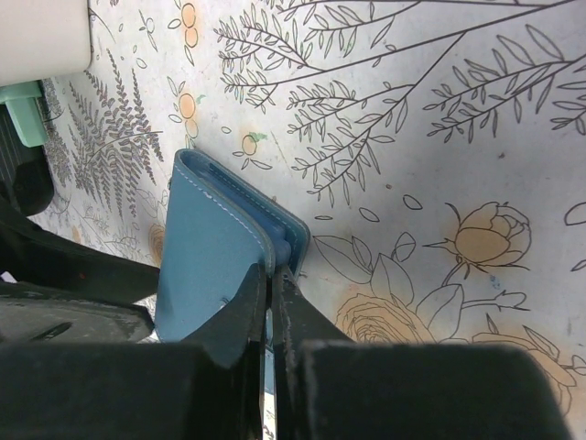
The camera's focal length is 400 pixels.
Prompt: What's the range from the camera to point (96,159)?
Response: 0.269 m

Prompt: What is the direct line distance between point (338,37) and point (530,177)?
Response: 0.064 m

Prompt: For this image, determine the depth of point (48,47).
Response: 0.205 m

